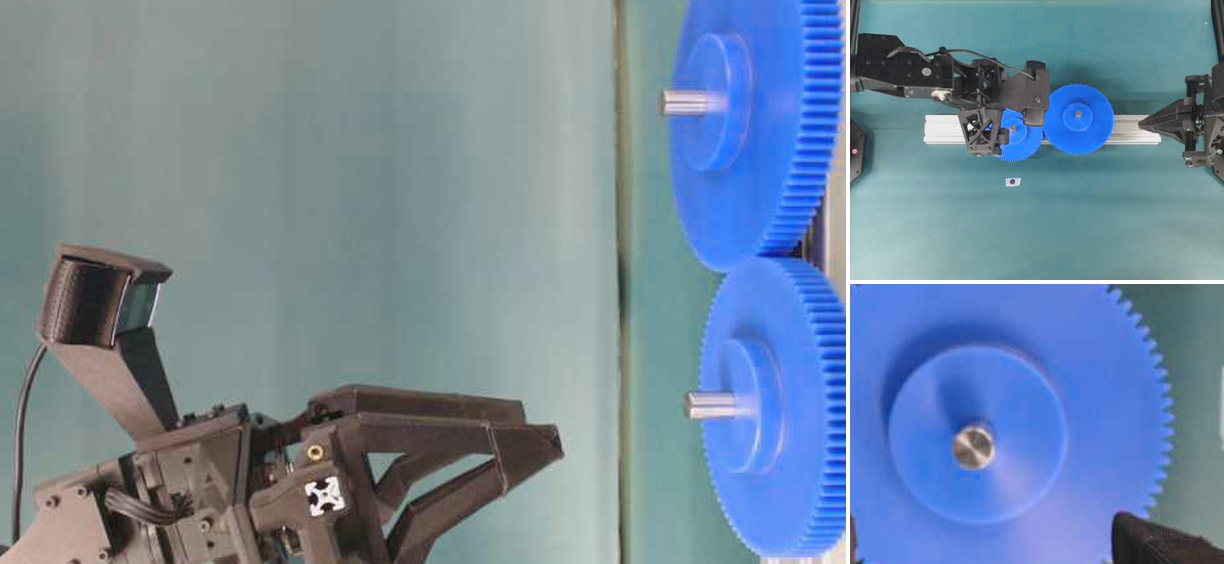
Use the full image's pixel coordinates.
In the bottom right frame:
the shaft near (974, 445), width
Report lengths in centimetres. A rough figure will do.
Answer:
About 1 centimetre
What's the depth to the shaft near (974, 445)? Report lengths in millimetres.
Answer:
About 231 millimetres
